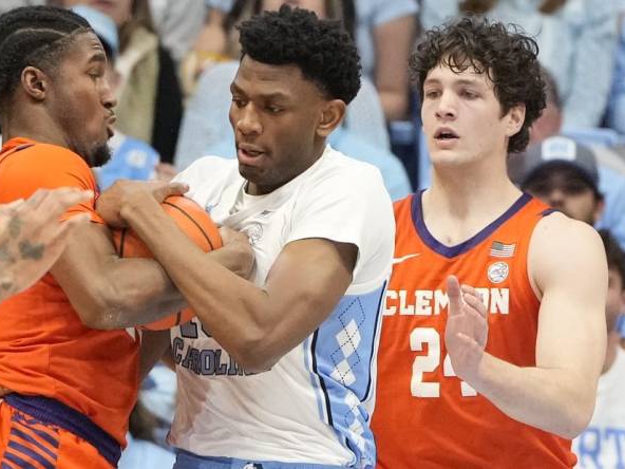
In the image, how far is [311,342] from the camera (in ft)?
25.8

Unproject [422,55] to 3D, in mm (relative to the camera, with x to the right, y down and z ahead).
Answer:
(378, -614, 9923)

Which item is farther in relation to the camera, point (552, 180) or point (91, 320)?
point (552, 180)

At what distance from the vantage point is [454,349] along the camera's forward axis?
8100 millimetres

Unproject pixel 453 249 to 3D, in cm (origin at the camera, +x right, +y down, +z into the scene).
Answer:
(47, 5, 958)

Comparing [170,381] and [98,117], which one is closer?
[98,117]

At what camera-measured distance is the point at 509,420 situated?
921 centimetres

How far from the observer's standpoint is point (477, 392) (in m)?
9.04

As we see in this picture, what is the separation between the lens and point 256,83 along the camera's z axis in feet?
26.2

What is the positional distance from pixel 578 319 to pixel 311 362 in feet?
4.08

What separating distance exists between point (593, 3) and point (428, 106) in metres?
7.17

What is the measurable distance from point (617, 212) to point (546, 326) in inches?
242

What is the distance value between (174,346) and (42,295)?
2.56 ft

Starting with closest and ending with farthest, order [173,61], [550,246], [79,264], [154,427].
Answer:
1. [79,264]
2. [550,246]
3. [154,427]
4. [173,61]

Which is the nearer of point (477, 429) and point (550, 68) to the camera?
point (477, 429)

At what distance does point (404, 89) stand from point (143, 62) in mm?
1620

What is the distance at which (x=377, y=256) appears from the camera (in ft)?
26.4

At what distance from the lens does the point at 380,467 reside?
9352 millimetres

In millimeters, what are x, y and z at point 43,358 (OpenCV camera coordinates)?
(-698, 322, 7500)

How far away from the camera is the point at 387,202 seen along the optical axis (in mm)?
8137

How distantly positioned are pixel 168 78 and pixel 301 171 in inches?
280

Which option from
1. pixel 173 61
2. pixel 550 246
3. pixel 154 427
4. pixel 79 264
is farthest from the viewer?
pixel 173 61

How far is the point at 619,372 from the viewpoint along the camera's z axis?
12745mm
